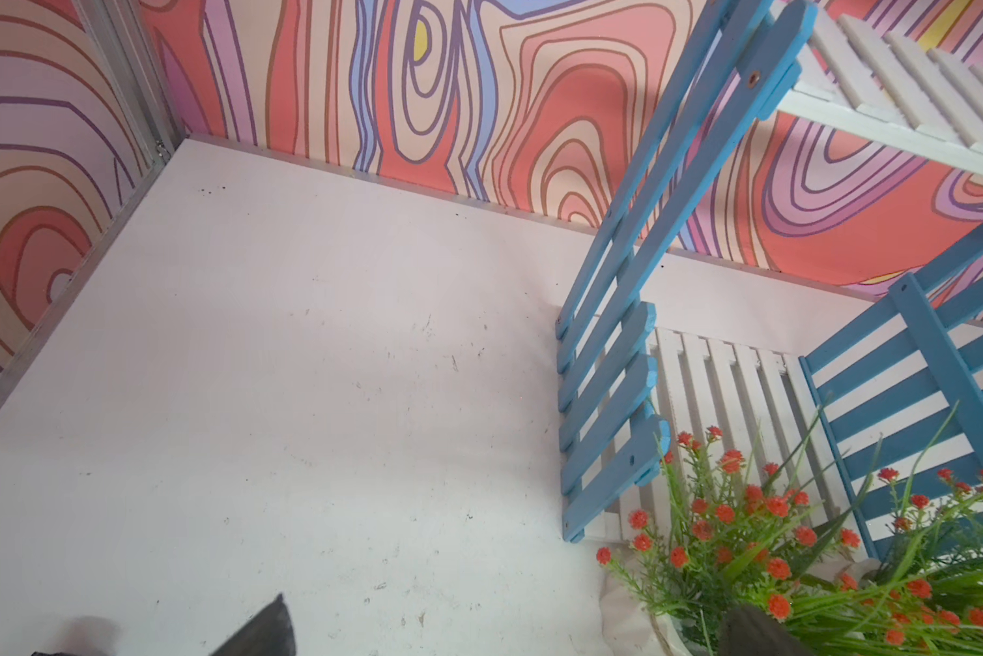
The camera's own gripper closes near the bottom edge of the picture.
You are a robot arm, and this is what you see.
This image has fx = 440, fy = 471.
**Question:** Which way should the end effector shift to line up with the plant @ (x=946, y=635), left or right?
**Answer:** right

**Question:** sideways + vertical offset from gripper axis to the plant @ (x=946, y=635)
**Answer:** 0.221 m to the right, 0.116 m down

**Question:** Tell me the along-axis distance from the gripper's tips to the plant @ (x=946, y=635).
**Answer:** 0.078 m

